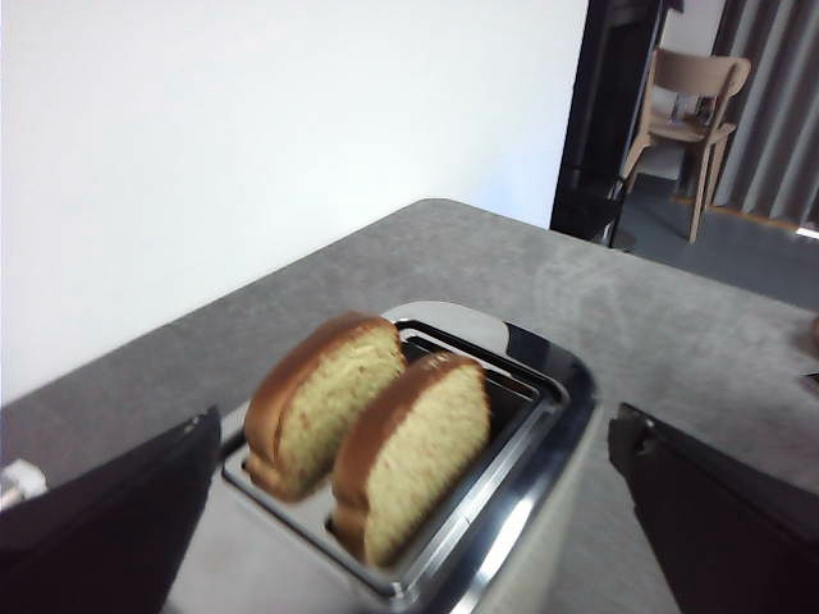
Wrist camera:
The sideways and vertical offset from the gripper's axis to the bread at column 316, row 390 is 0.049 m left and 0.064 m down.
